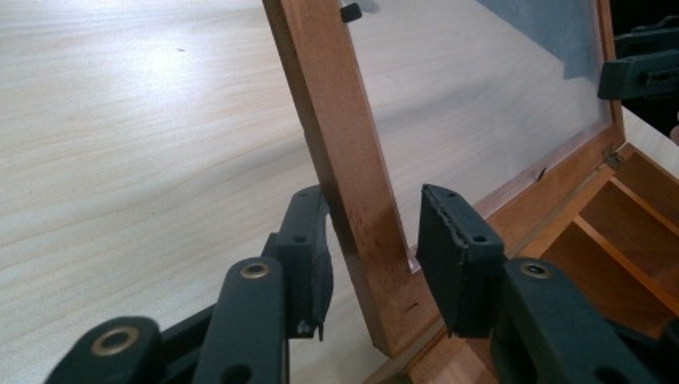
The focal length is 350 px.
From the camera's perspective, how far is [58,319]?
125 millimetres

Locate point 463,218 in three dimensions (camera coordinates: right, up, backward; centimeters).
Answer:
(2.9, -0.6, -8.2)

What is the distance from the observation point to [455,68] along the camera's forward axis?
0.139 m

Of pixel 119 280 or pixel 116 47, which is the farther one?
pixel 116 47

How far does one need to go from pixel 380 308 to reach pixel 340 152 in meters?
0.043

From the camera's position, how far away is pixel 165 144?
186 millimetres

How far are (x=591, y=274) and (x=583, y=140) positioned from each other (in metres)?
0.084

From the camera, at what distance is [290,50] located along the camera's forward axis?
0.085 metres

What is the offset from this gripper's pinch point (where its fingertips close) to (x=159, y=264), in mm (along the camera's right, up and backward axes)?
(-86, -23, -34)

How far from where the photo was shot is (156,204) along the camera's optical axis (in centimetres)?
16.3

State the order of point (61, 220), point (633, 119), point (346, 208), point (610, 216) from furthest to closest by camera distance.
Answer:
point (633, 119), point (610, 216), point (61, 220), point (346, 208)

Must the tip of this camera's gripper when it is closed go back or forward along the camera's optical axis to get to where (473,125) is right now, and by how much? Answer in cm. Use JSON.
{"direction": "forward", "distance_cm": 3.3}

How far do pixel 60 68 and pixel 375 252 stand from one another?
215 millimetres

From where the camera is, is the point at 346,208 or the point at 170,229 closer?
the point at 346,208

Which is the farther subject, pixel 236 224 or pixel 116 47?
pixel 116 47

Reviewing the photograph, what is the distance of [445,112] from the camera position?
0.133 m

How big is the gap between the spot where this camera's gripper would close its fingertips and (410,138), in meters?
0.029

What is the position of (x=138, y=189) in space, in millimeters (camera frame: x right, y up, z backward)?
(-96, 1, -165)

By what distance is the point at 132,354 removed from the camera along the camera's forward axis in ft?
0.167

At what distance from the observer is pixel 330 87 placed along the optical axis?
88mm

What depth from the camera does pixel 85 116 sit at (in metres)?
0.181

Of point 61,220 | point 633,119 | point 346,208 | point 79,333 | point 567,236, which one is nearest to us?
point 346,208

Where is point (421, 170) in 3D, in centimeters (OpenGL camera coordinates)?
(2.8, 0.7, -11.8)

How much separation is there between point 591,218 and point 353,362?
181 millimetres

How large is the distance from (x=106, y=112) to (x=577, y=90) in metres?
0.270

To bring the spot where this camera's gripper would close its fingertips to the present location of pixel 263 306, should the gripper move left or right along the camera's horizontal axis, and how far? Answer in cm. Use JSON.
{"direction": "left", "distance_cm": 2.3}

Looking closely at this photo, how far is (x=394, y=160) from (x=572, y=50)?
0.169 m
